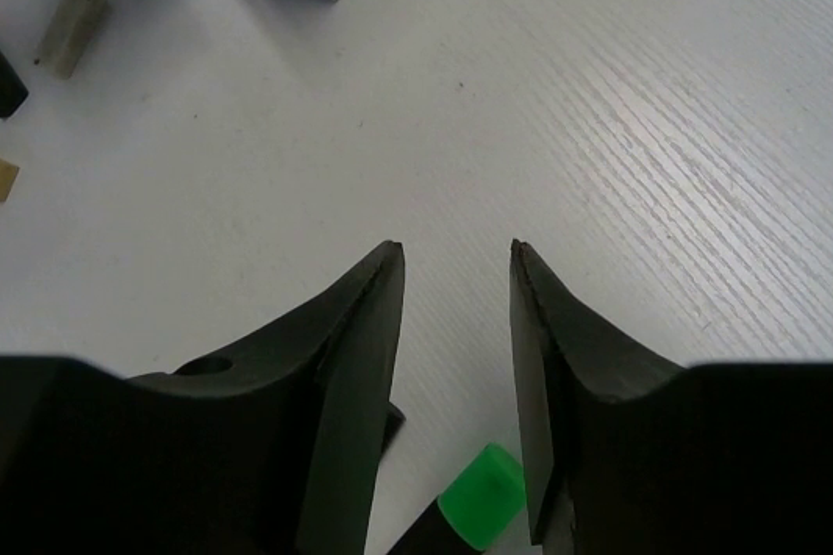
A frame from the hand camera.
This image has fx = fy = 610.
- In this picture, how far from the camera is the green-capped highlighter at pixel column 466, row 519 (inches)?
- 9.4 inches
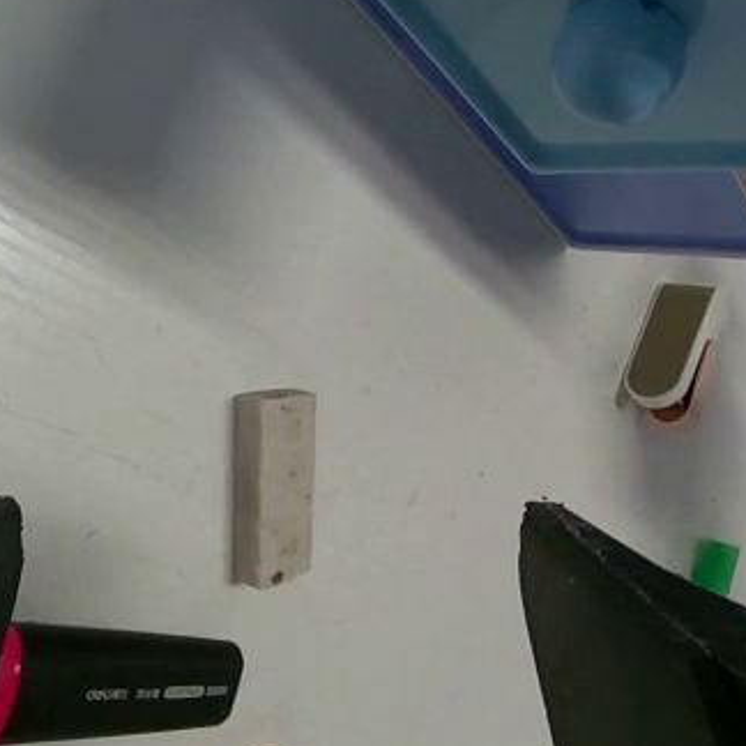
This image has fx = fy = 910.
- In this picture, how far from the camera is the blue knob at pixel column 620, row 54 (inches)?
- 5.0 inches
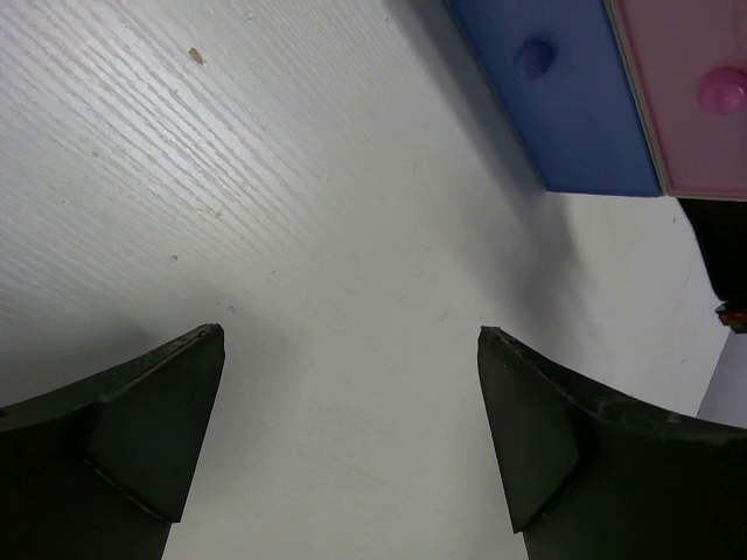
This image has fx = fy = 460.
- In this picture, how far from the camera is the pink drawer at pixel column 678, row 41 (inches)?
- 7.5 inches
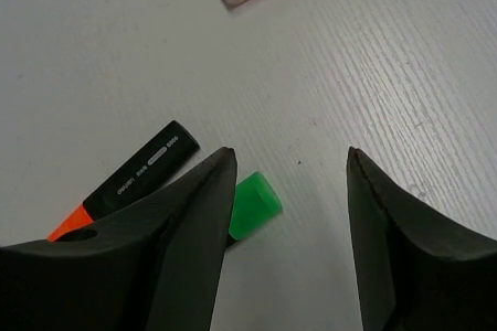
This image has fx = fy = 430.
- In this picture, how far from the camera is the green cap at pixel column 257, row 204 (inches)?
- 9.6 inches
